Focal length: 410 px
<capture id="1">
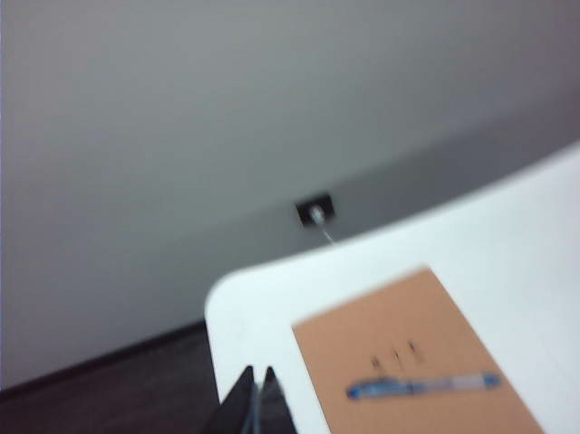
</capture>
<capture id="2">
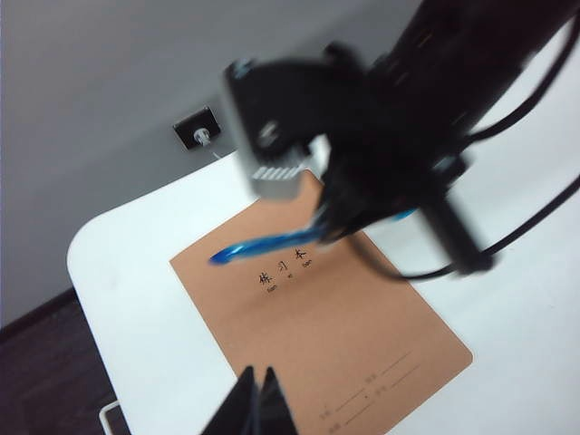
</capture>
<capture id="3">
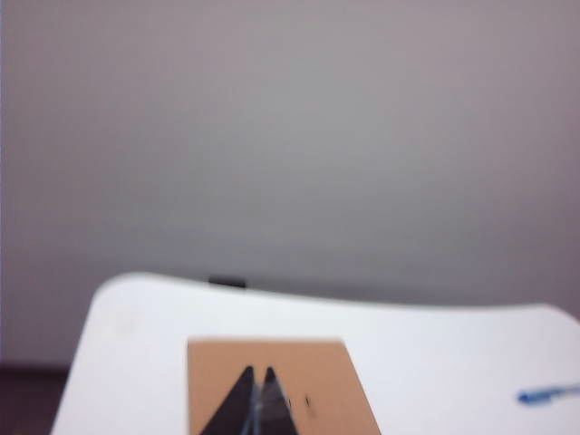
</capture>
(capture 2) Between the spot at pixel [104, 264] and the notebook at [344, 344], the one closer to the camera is the notebook at [344, 344].
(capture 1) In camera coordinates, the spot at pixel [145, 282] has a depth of 103 centimetres.
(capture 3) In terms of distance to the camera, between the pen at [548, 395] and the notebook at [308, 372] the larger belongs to the pen.
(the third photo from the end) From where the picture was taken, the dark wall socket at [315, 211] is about 101 centimetres away.
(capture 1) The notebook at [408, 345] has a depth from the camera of 45 centimetres.
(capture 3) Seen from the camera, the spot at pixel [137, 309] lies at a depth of 45 centimetres.
